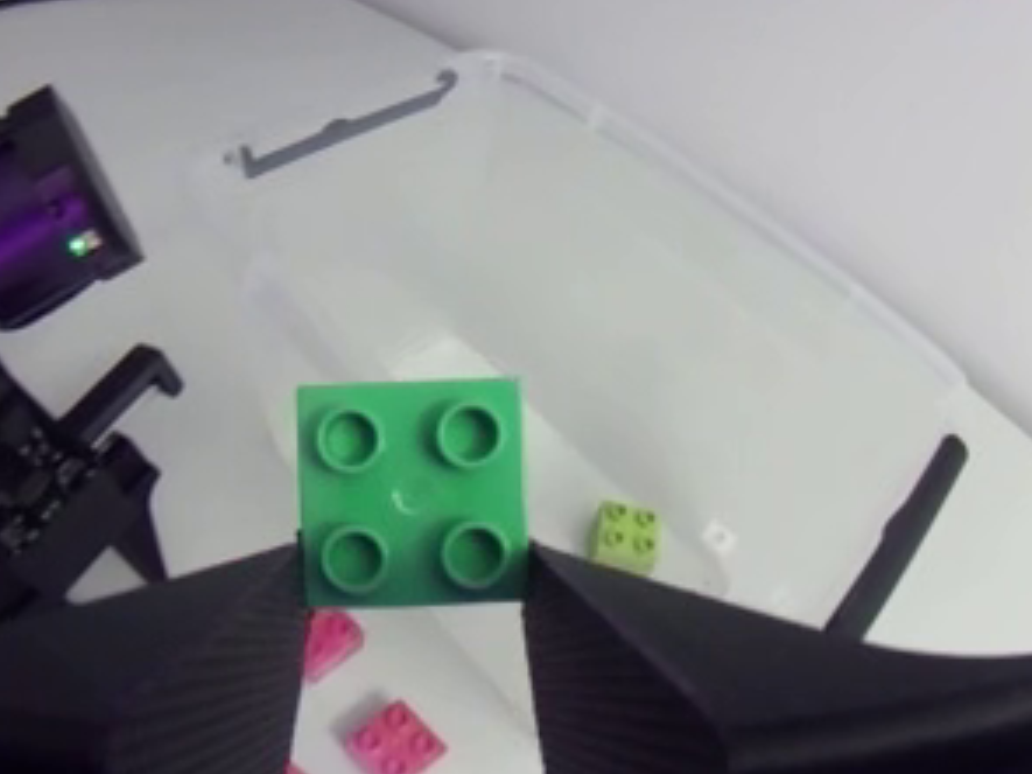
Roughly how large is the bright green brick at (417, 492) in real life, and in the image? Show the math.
True size ≈ 2.9 cm
Opposite edges: (297, 496), (521, 490)
Apparent size = √((521 − 297)² + (496 − 490)²) = 224 px
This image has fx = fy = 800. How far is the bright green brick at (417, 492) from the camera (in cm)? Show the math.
Depth = focal length × true size ÷ apparent size = 800 × 2.9 ÷ 224 = 10.4 cm
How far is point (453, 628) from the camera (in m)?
0.364
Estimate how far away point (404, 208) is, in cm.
39.6
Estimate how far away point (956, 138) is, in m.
0.445
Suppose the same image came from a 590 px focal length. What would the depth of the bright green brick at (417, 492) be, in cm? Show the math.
Depth = focal length × true size ÷ apparent size = 590 × 2.9 ÷ 224 = 7.6 cm
